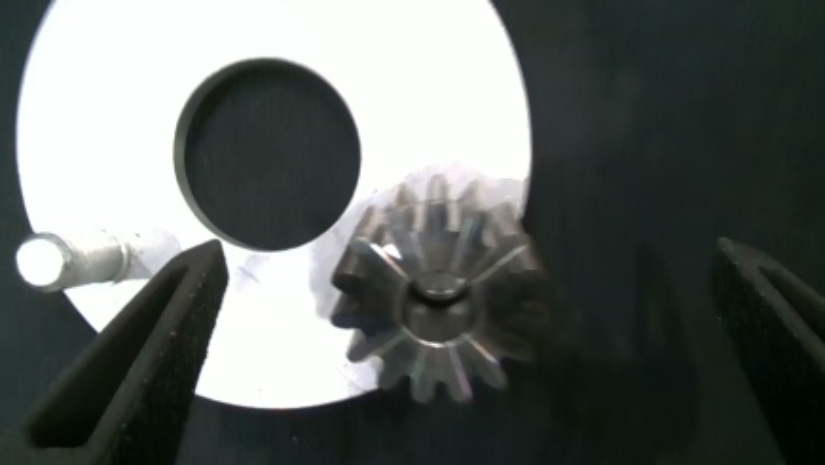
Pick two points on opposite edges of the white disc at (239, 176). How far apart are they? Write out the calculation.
Actual size ≈ 13.8 cm
Edges: (21, 176), (526, 176)
Size in pixels = 526 − 21 = 505 px
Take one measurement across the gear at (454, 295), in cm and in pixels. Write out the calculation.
Actual size ≈ 4.0 cm
Edges: (344, 255), (535, 325)
Size in pixels = √((535 − 344)² + (325 − 255)²) = 203 px
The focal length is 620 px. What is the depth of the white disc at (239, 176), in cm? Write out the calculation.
Distance from the camera = focal length × actual size ÷ size in pixels = 620 × 13.8 ÷ 505 = 16.9 cm
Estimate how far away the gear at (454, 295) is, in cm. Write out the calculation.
Distance from the camera = focal length × actual size ÷ size in pixels = 620 × 4.0 ÷ 203 = 12.2 cm
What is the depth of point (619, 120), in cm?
16.4
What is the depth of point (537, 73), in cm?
16.4
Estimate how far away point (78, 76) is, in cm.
16.6
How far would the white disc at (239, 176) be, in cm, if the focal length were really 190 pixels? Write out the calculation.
Distance from the camera = focal length × actual size ÷ size in pixels = 190 × 13.8 ÷ 505 = 5.2 cm
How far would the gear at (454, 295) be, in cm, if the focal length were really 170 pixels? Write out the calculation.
Distance from the camera = focal length × actual size ÷ size in pixels = 170 × 4.0 ÷ 203 = 3.3 cm
